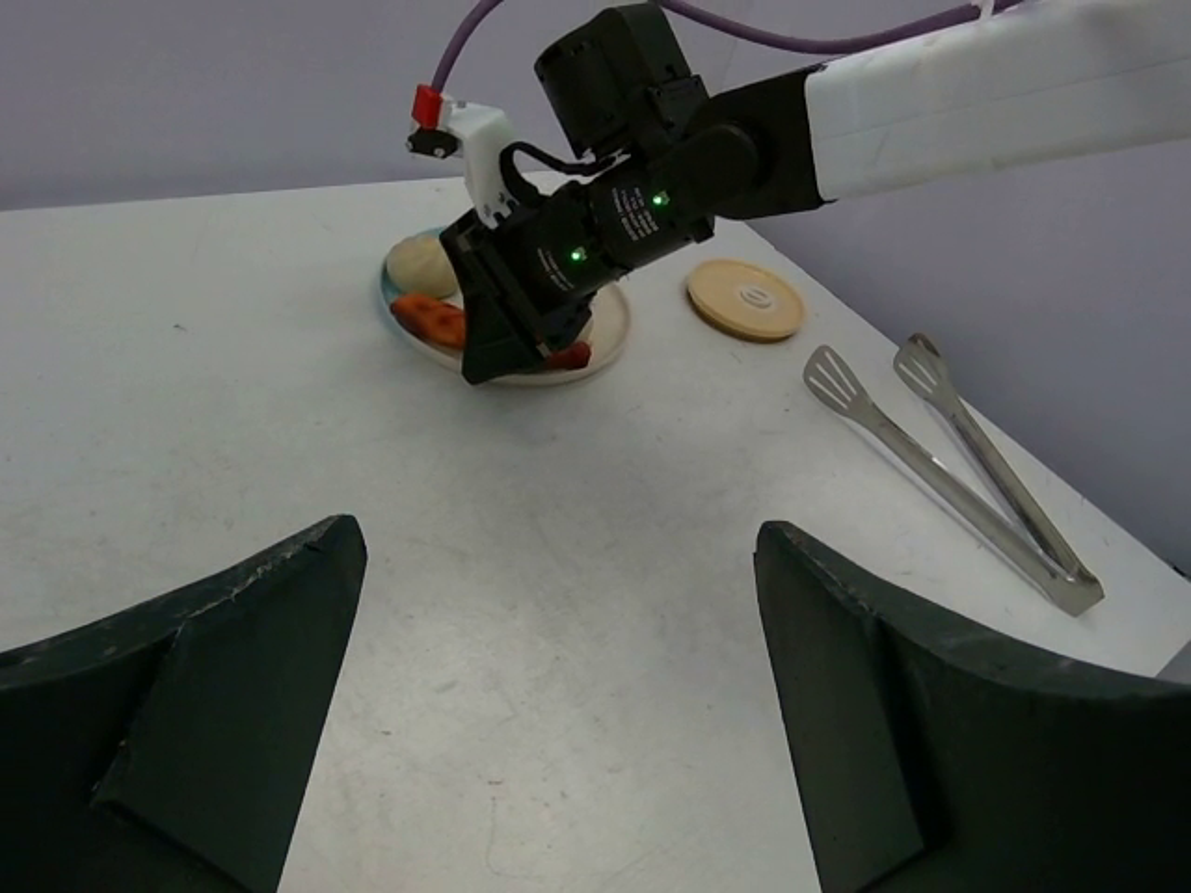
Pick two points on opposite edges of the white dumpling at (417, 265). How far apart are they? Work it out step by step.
True size ≈ 4.7 cm
Opposite edges: (406, 239), (430, 295)
Size in the image = sqrt((430 - 406)^2 + (295 - 239)^2) = 61 px
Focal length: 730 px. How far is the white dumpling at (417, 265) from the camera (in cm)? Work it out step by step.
Depth = focal length * true size / size in the image = 730 * 4.7 / 61 = 56.2 cm
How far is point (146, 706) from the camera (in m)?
0.078
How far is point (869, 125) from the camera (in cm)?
29.4
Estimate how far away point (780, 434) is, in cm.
57.3
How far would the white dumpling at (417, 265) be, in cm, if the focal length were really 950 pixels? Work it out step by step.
Depth = focal length * true size / size in the image = 950 * 4.7 / 61 = 73.2 cm
